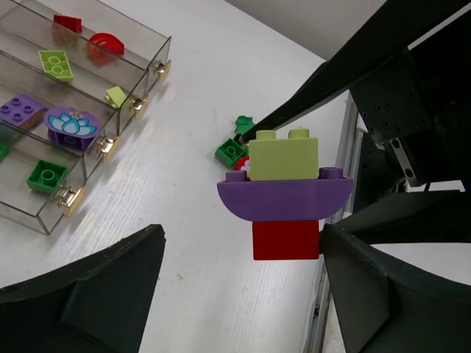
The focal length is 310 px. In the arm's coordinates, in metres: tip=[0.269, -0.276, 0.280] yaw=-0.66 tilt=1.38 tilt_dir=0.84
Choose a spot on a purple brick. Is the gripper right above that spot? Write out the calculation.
Purple brick: at (23, 112)
Spot straight below the gripper: (169, 308)
Offset right in the picture ≈ -0.205 m
Offset up in the picture ≈ 0.214 m
Picture right, in the arm's axes = (cos(yaw), sin(yaw)) = (cos(-0.66), sin(-0.66)) = (0.790, -0.613)
Picture up, in the arm's axes = (-sin(yaw), cos(yaw)) = (0.613, 0.790)
Move = offset right × picture right + offset up × picture up = -0.205 × (0.790, -0.613) + 0.214 × (0.613, 0.790) = (-0.031, 0.295) m
Target = tip + move = (0.269, -0.276) + (-0.031, 0.295) = (0.238, 0.019) m
Distance to move = √((-0.031)² + 0.295²) = 0.297 m
Lined up (within 0.02 m)? 0.297 ≥ 0.02, so no
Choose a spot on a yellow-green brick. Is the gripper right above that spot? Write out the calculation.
Yellow-green brick: at (276, 159)
Spot straight below the gripper: (169, 308)
Offset right in the picture ≈ 0.010 m
Offset up in the picture ≈ 0.028 m
Picture right, in the arm's axes = (cos(yaw), sin(yaw)) = (cos(-0.66), sin(-0.66)) = (0.790, -0.613)
Picture up, in the arm's axes = (-sin(yaw), cos(yaw)) = (0.613, 0.790)
Move = offset right × picture right + offset up × picture up = 0.010 × (0.790, -0.613) + 0.028 × (0.613, 0.790) = (0.025, 0.016) m
Target = tip + move = (0.269, -0.276) + (0.025, 0.016) = (0.294, -0.260) m
Distance to move = √(0.025² + 0.016²) = 0.030 m
Lined up (within 0.02 m)? 0.030 ≥ 0.02, so no
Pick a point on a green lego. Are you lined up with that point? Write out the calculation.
Green lego: at (46, 176)
Spot straight below the gripper: (169, 308)
Offset right in the picture ≈ -0.162 m
Offset up in the picture ≈ 0.137 m
Picture right, in the arm's axes = (cos(yaw), sin(yaw)) = (cos(-0.66), sin(-0.66)) = (0.790, -0.613)
Picture up, in the arm's axes = (-sin(yaw), cos(yaw)) = (0.613, 0.790)
Move = offset right × picture right + offset up × picture up = -0.162 × (0.790, -0.613) + 0.137 × (0.613, 0.790) = (-0.044, 0.208) m
Target = tip + move = (0.269, -0.276) + (-0.044, 0.208) = (0.225, -0.068) m
Distance to move = √((-0.044)² + 0.208²) = 0.213 m
Lined up (within 0.02 m)? 0.213 ≥ 0.02, so no
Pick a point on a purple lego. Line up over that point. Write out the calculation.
Purple lego: at (73, 128)
Spot straight below the gripper: (169, 308)
Offset right in the picture ≈ -0.145 m
Offset up in the picture ≈ 0.197 m
Picture right, in the arm's axes = (cos(yaw), sin(yaw)) = (cos(-0.66), sin(-0.66)) = (0.790, -0.613)
Picture up, in the arm's axes = (-sin(yaw), cos(yaw)) = (0.613, 0.790)
Move = offset right × picture right + offset up × picture up = -0.145 × (0.790, -0.613) + 0.197 × (0.613, 0.790) = (0.006, 0.245) m
Target = tip + move = (0.269, -0.276) + (0.006, 0.245) = (0.275, -0.031) m
Distance to move = √(0.006² + 0.245²) = 0.245 m
Lined up to begin with (within 0.02 m)? 0.245 ≥ 0.02, so no
